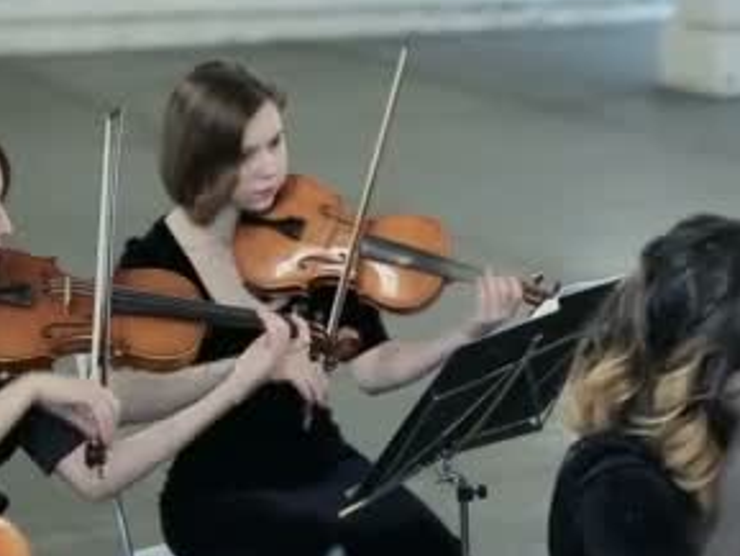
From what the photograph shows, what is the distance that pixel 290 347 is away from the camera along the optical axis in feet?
10.1

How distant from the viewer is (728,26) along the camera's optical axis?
888 cm

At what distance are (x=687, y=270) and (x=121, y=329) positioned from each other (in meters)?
1.11

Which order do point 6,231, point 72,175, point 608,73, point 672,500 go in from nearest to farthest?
point 672,500 → point 6,231 → point 72,175 → point 608,73

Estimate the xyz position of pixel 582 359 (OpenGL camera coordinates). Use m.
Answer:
(0.23, -0.09, -2.37)

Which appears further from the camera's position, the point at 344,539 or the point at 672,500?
the point at 344,539

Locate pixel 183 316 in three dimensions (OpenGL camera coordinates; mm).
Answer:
(-262, -54, -3152)

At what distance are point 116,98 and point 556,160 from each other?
195 cm

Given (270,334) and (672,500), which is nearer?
(672,500)

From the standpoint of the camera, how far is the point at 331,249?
335cm

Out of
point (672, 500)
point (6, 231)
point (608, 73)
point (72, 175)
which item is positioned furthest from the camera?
point (608, 73)

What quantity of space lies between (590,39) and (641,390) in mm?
8188

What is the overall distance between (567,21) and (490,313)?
306 inches

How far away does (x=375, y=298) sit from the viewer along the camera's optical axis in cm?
339

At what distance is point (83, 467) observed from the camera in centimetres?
283

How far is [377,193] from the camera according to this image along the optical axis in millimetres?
6951

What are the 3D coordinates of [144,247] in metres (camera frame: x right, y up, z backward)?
(-0.33, 0.04, -3.26)

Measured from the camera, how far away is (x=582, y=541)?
2.27 meters

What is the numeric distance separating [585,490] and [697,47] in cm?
682

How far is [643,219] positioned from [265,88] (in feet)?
11.3

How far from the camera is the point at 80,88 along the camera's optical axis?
8.91 metres

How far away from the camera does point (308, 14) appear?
10.4m

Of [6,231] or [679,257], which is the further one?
[6,231]
